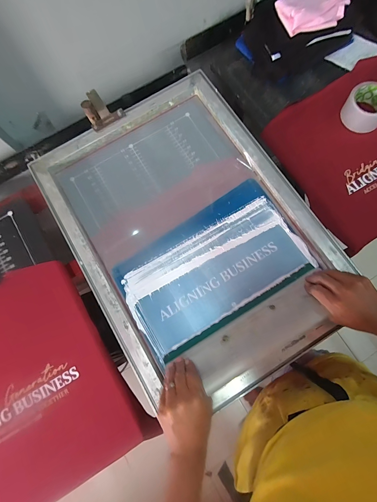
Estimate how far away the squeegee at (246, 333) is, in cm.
45.1
